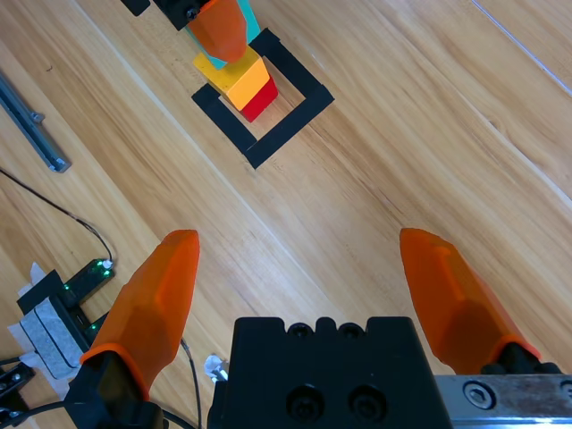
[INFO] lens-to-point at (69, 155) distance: 37.0 cm
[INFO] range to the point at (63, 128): 37.3 cm
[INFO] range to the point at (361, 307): 32.4 cm
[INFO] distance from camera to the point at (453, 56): 32.4 cm
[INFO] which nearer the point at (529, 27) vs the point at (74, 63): the point at (529, 27)
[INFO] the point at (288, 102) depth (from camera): 34.2 cm
